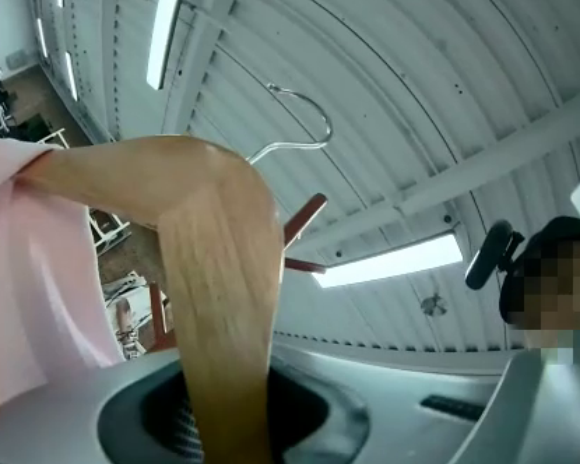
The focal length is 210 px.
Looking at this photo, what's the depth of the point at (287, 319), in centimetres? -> It's about 366.6 centimetres away.
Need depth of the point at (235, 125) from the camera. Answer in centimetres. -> Approximately 185.1 centimetres.
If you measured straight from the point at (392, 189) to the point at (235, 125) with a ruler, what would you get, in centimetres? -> 144.5 centimetres
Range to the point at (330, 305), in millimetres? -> I'd estimate 2729 millimetres.
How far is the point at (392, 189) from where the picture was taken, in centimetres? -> It's roughly 151.5 centimetres from the lens.
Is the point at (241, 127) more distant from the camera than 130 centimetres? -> yes
